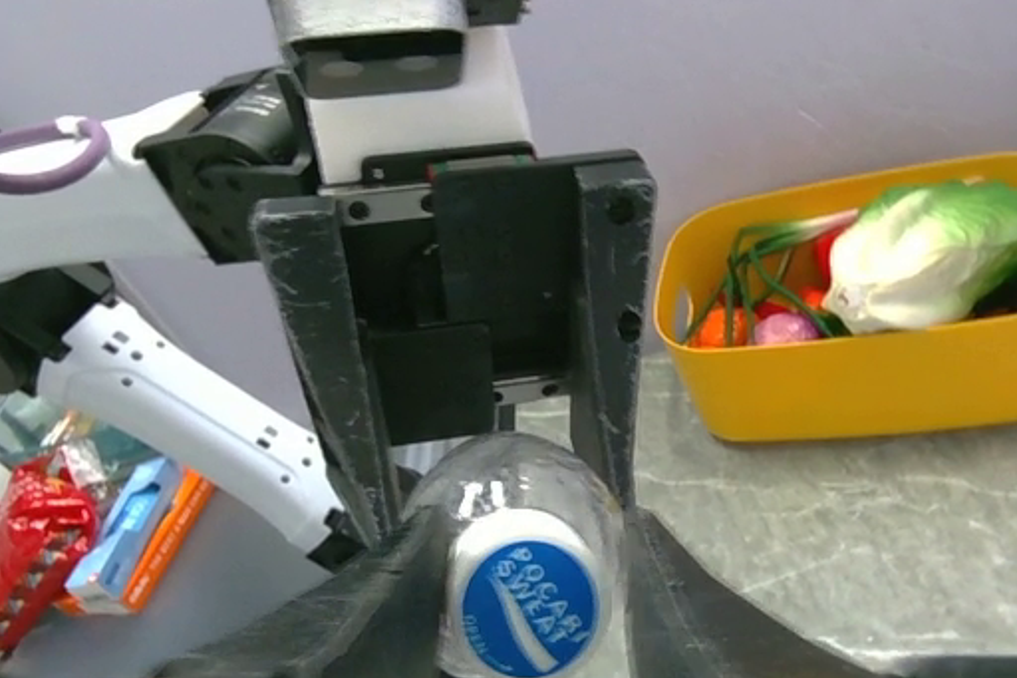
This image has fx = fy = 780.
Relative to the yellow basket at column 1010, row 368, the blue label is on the left in the image.
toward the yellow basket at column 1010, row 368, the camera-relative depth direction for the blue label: farther
